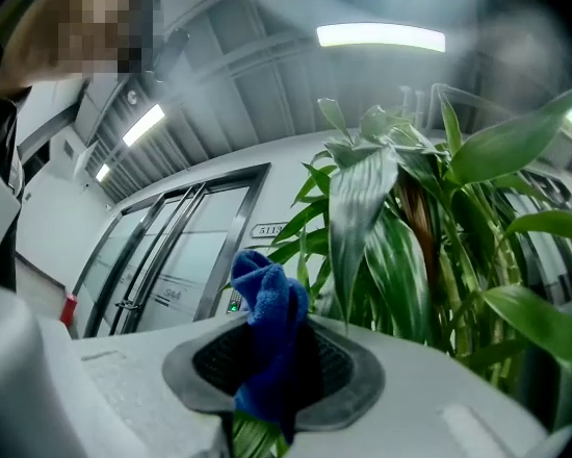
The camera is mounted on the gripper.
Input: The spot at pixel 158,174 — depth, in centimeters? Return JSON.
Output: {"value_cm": 254.1}
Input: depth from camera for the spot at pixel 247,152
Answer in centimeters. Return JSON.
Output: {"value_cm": 190.6}
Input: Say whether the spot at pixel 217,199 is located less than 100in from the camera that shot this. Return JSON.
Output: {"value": true}
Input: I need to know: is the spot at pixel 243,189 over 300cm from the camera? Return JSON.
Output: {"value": false}
